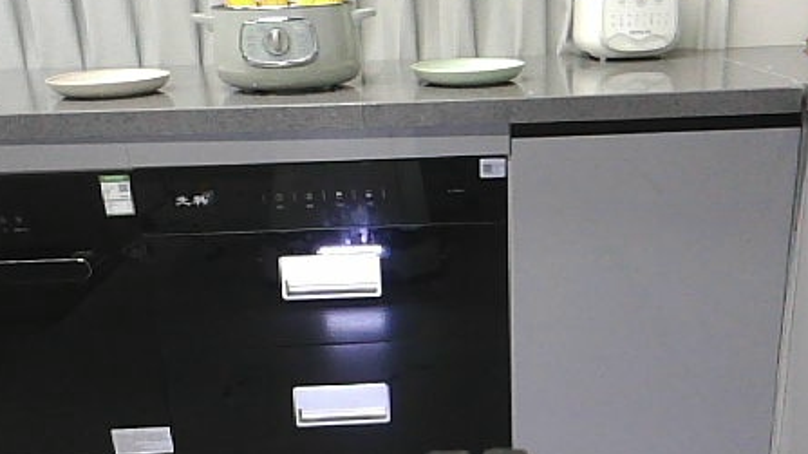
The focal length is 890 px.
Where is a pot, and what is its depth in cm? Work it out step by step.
Pixel: (291, 47)
Opposite edges: (215, 49), (359, 45)
Span in the image = √((359 − 215)² + (49 − 45)²) = 144 px
Real span ≈ 23.3 cm
Distance = focal length × real span / span in the image = 890 × 23.3 / 144 = 144.0 cm
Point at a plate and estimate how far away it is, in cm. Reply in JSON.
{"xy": [131, 80], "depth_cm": 145.9}
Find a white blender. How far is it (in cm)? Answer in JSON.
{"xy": [626, 4], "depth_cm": 172.3}
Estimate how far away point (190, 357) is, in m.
1.495
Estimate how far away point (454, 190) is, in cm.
141.9
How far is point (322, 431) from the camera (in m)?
1.563
